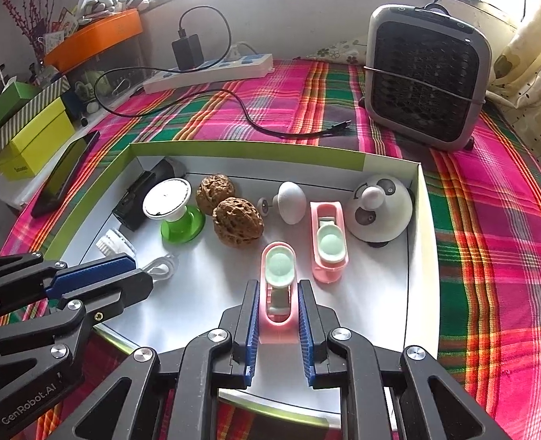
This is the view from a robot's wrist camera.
Question: How far away from the viewer does the spot at (x=418, y=50) sit?
[A] 6.4cm
[B] 14.0cm
[C] 3.0cm
[D] 1.4cm
Answer: B

Question: Which one's further back, the spot at (x=412, y=185) or the spot at (x=174, y=32)?
[A] the spot at (x=412, y=185)
[B] the spot at (x=174, y=32)
Answer: B

Question: Camera-to-spot at (x=192, y=303) range?
[A] 13.1cm
[B] 7.1cm
Answer: A

Question: What's the 3D distance the spot at (x=382, y=286) to the spot at (x=475, y=217)?
[A] 6.4cm
[B] 10.8cm
Answer: B

Question: Could you tell me how far apart the spot at (x=471, y=153) and the spot at (x=418, y=50) really are?
[A] 12.8cm
[B] 6.9cm
[C] 2.0cm
[D] 3.7cm
Answer: A

Question: How much further away from here is the spot at (x=471, y=153) than the spot at (x=475, y=217)?
[A] 9.4cm
[B] 4.9cm
Answer: B

Question: What's the distance from my viewpoint to the spot at (x=382, y=286)?
[A] 12.3cm
[B] 5.6cm
Answer: A

